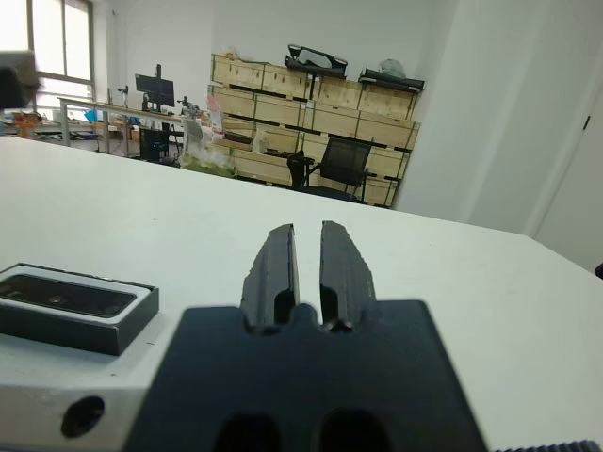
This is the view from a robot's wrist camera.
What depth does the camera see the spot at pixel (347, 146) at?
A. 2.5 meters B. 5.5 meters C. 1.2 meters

A

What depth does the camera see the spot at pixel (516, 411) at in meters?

0.2 meters.

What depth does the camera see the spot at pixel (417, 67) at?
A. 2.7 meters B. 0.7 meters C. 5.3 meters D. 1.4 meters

A

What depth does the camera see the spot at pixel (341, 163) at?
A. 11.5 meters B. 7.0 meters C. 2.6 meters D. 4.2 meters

C

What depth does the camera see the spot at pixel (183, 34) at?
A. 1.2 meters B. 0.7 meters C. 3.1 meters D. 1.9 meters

C

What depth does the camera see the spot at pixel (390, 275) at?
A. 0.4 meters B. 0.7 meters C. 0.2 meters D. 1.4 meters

A

